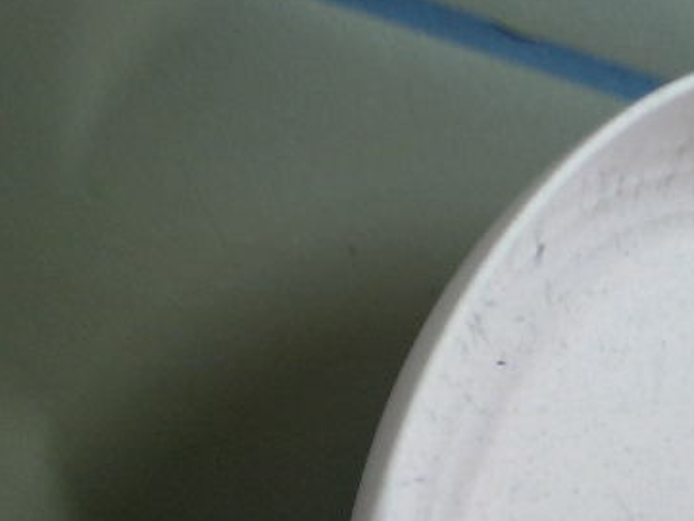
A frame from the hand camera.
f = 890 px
Can you tell how far point (114, 433) is from the camera (centimetres)? Number only.
20.0
Point (114, 433) to point (350, 204), how far (centimetres)? Number only.
7.8
how far away is point (448, 312) from the camera in this shot
[centimetres] Number only.
15.4
Where along the depth axis is point (450, 127), counting from the camera (centimetres)? Number only.
23.3
Estimate the camera's range to point (87, 139). [centimetres] Number only.
19.4
Say the depth of point (350, 204). [centimetres] Number only.
22.2
What's the length of the vector from point (546, 295) to point (668, 281) (centimetres)? Number only.
3.8
Looking at this photo, what's the depth of point (668, 281) (centimetres)? Number only.
21.3
